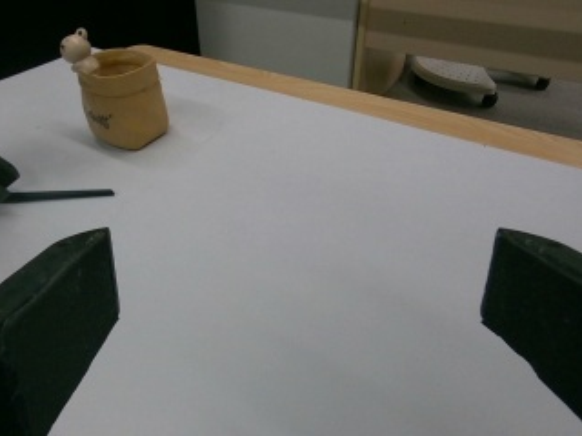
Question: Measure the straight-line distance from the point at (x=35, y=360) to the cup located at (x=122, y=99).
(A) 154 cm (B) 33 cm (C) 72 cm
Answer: B

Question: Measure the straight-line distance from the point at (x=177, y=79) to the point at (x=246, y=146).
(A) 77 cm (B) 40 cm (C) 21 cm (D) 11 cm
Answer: C

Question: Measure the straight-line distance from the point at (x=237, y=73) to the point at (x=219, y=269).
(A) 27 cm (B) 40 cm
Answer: B

